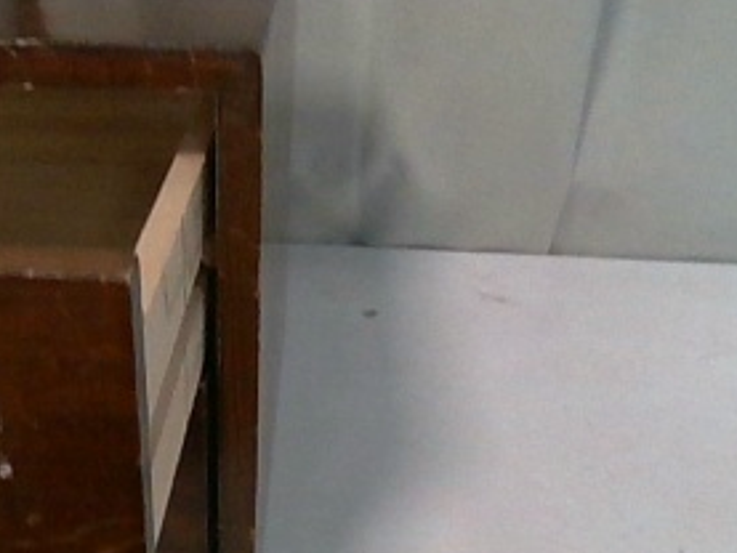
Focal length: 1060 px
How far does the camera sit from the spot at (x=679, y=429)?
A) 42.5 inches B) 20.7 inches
B)
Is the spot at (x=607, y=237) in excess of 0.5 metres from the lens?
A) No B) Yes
B)
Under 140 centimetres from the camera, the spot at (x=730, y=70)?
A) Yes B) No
A)
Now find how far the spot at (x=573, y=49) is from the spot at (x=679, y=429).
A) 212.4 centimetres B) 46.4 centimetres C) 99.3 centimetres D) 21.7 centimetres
D)
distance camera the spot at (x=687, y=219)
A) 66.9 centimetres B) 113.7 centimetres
A)
